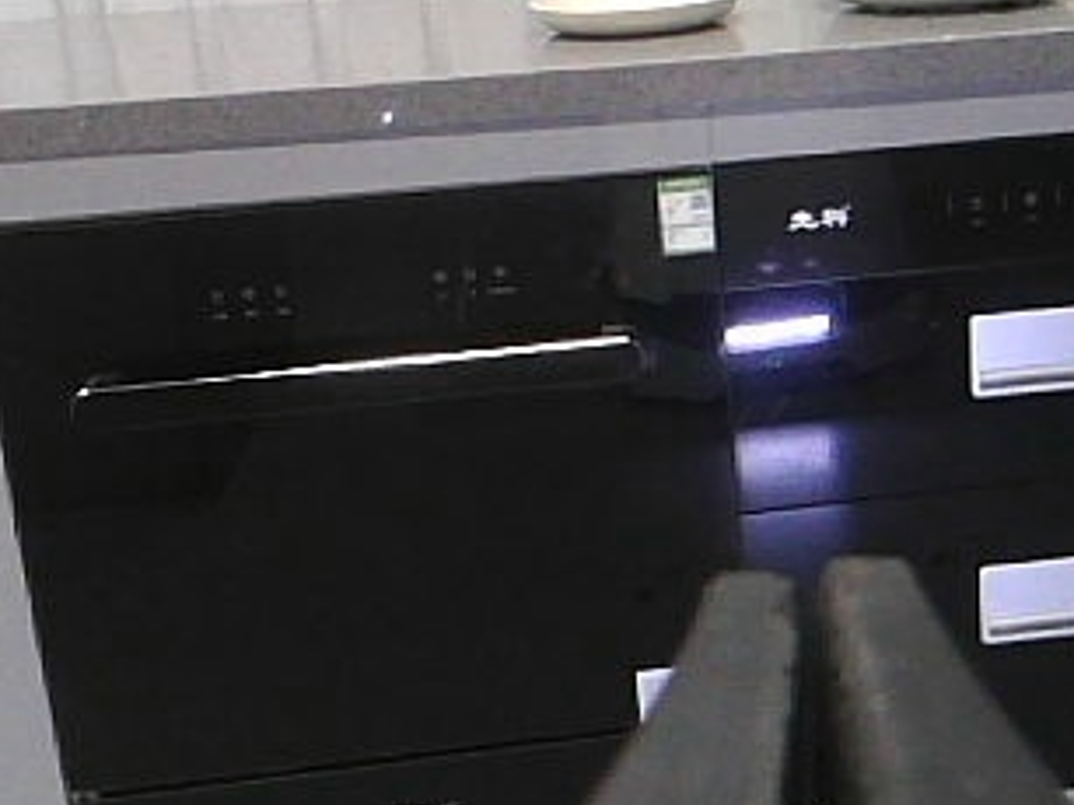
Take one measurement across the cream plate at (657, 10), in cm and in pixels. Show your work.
True size ≈ 17.6 cm
Edges: (530, 10), (729, 10)
Apparent size = 729 − 530 = 199 px
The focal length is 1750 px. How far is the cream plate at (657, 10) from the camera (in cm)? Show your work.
Distance = focal length × true size ÷ apparent size = 1750 × 17.6 ÷ 199 = 154.8 cm
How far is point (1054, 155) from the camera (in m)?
1.47
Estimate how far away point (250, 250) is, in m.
1.40
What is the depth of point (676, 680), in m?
0.10
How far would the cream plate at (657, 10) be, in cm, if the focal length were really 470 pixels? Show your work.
Distance = focal length × true size ÷ apparent size = 470 × 17.6 ÷ 199 = 41.6 cm
